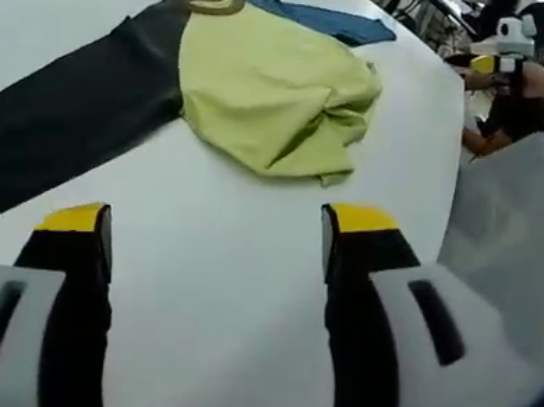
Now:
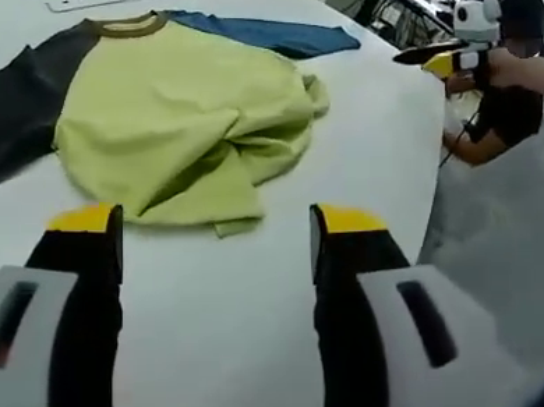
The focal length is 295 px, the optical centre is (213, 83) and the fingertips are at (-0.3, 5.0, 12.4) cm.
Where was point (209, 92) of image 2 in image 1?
[298, 71]
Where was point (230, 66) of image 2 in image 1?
[309, 48]
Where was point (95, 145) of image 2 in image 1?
[221, 112]
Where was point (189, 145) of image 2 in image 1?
[301, 113]
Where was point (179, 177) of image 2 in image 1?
[294, 139]
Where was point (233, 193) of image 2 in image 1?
[332, 152]
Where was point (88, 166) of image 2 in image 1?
[219, 129]
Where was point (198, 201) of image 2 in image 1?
[308, 157]
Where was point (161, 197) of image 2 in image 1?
[281, 154]
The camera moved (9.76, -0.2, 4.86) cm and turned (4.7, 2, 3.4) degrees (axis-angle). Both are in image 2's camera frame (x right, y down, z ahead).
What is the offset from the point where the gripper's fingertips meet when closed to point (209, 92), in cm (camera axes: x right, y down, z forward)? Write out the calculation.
Match in image 1: (298, 71)
Lens distortion: small
Without the rotation = (298, 71) rotated by (-4.7, -2, -3.4) degrees = (287, 91)
Parallax in x = 287 - 209 = 78 px
Pixels from centre = 287 - 213 = 74 px
Depth = (focal length · move right - pixels from centre · move ahead) / parallax = (295 · 9.76 - 74 · 4.86) / 78 = (2879.2 - 359.64) / 78 = 2519.56 / 78 = 32.3 cm
Right of the camera = (x - centre x) · depth / focal length = (209 - 213) · 32.3 / 295 = -0.4 cm
Down from the camera = (y - centre y) · depth / focal length = (92 - 83) · 32.3 / 295 = 1.0 cm
From the fingertips = (right, down, depth) - fingertips = (-0.4, 1.0, 32.3) - (-0.3, 5.0, 12.4) = (-0.1, -4.0, 19.9) cm
Between the fingers? no
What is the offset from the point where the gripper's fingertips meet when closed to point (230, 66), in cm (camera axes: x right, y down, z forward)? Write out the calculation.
Match in image 1: (309, 48)
Lens distortion: small
Without the rotation = (309, 48) rotated by (-4.7, -2, -3.4) degrees = (296, 67)
Parallax in x = 296 - 230 = 66 px
Pixels from centre = 296 - 213 = 83 px
Depth = (focal length · move right - pixels from centre · move ahead) / parallax = (295 · 9.76 - 83 · 4.86) / 66 = (2879.2 - 403.38) / 66 = 2475.82 / 66 = 37.5 cm
Right of the camera = (x - centre x) · depth / focal length = (230 - 213) · 37.5 / 295 = 2.2 cm
Down from the camera = (y - centre y) · depth / focal length = (66 - 83) · 37.5 / 295 = -2.2 cm
From the fingertips = (right, down, depth) - fingertips = (2.2, -2.2, 37.5) - (-0.3, 5.0, 12.4) = (2.5, -7.2, 25.1) cm
Between the fingers? no
